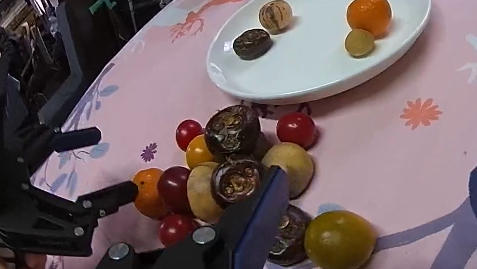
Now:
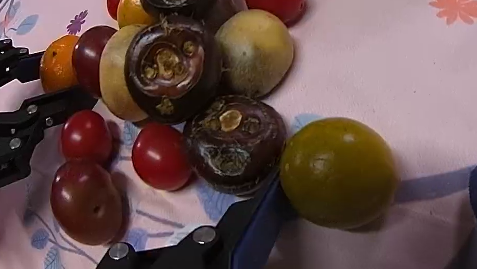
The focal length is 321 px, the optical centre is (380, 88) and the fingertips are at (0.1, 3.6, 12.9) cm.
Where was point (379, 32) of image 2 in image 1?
[367, 145]
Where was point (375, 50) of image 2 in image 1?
[364, 158]
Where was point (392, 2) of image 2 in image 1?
[375, 121]
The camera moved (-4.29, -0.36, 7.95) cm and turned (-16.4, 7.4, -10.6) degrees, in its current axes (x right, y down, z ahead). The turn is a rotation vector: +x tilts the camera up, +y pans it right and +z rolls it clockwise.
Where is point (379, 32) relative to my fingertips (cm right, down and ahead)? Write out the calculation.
Match in image 1: (367, 145)
Lens distortion: small
With the camera's turn undone = (367, 145) rotated by (16.4, -7.4, 10.6) degrees = (323, 46)
Parallax in x = 323 - 379 = -56 px
Pixels from centre = 323 - 380 = -57 px
Depth = (focal length * move right - pixels from centre * move ahead) / parallax = (321 * (-4.29) - (-57) * 7.95) / (-56) = (-1377.09 - (-453.15)) / (-56) = -923.94 / (-56) = 16.5 cm
Right of the camera = (x - centre x) * depth / focal length = (379 - 380) * 16.5 / 321 = -0.1 cm
Down from the camera = (y - centre y) * depth / focal length = (32 - 88) * 16.5 / 321 = -2.9 cm
From the fingertips = (right, down, depth) - fingertips = (-0.1, -2.9, 16.5) - (0.1, 3.6, 12.9) = (-0.2, -6.5, 3.6) cm
Between the fingers? no
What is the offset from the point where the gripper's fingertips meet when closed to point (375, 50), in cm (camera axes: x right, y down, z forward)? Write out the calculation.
Match in image 1: (364, 158)
Lens distortion: small
With the camera's turn undone = (364, 158) rotated by (16.4, -7.4, 10.6) degrees = (318, 58)
Parallax in x = 318 - 375 = -57 px
Pixels from centre = 318 - 380 = -62 px
Depth = (focal length * move right - pixels from centre * move ahead) / parallax = (321 * (-4.29) - (-62) * 7.95) / (-57) = (-1377.09 - (-492.9)) / (-57) = -884.19 / (-57) = 15.5 cm
Right of the camera = (x - centre x) * depth / focal length = (375 - 380) * 15.5 / 321 = -0.2 cm
Down from the camera = (y - centre y) * depth / focal length = (50 - 88) * 15.5 / 321 = -1.8 cm
From the fingertips = (right, down, depth) - fingertips = (-0.2, -1.8, 15.5) - (0.1, 3.6, 12.9) = (-0.3, -5.4, 2.6) cm
Between the fingers? no
